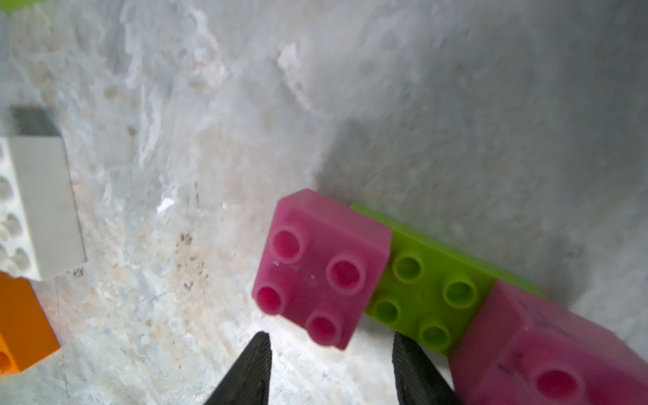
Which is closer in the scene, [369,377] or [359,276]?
[359,276]

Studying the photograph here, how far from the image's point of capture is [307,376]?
11.1 cm

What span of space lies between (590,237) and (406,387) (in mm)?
71

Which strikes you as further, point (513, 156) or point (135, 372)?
point (135, 372)

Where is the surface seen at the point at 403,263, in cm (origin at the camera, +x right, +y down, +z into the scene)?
(2.4, 1.7, 7.4)

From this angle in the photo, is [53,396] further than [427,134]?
Yes

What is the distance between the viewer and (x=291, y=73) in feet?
0.29

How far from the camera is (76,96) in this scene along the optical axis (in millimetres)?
115

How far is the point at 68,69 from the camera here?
114mm

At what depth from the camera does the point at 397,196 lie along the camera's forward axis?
0.09 metres

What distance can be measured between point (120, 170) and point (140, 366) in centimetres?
10.2

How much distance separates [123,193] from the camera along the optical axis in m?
0.12

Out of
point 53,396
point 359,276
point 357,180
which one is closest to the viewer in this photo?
point 359,276

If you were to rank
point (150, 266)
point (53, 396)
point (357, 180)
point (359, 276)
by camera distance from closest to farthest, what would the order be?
1. point (359, 276)
2. point (357, 180)
3. point (150, 266)
4. point (53, 396)

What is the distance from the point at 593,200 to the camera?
0.234 ft

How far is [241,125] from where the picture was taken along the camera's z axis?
9.7 cm

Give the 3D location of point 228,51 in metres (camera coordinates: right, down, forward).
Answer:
(-0.035, -0.052, 0.093)

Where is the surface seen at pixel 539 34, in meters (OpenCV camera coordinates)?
(0.060, -0.044, 0.068)

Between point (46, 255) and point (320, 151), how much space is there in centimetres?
14.2

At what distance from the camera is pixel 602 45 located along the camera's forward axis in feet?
0.21

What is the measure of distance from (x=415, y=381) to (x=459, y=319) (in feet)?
0.07

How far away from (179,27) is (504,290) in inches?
5.41

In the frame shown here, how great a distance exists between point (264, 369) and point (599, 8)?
141 millimetres
